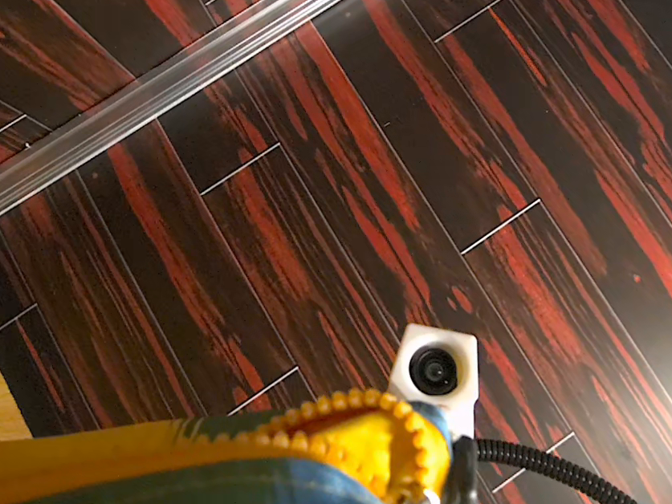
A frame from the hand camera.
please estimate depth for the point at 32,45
55.1 cm

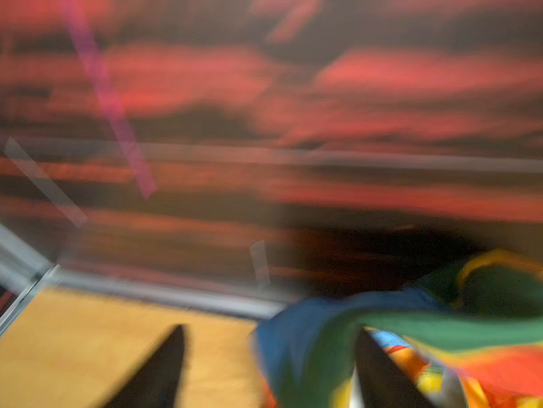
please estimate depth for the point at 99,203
23.9 cm

